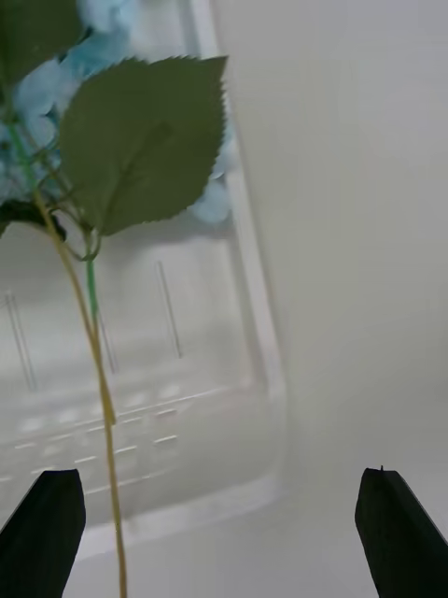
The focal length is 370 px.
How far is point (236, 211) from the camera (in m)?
0.276
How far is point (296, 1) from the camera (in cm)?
28.6
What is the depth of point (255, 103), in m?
0.286
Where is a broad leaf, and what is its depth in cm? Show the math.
Position in the image: (126, 144)
Endpoints: (60, 146), (219, 146)
Size in the image = 219 − 60 = 159 px
Physical size ≈ 8.9 cm
Depth = focal length × physical size ÷ size in the image = 370 × 8.9 ÷ 159 = 20.7 cm
